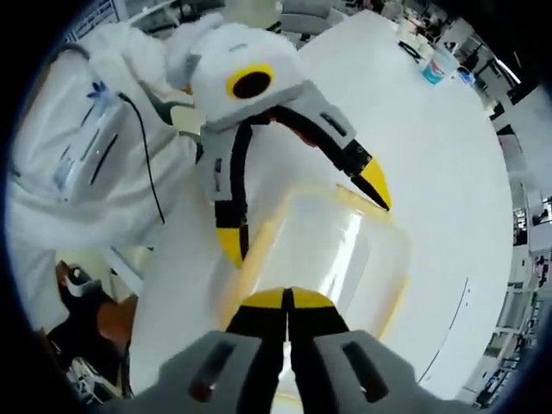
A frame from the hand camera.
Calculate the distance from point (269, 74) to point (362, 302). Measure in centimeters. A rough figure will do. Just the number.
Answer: 26
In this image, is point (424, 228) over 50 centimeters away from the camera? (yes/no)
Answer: No
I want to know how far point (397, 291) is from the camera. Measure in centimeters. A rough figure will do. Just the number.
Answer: 21
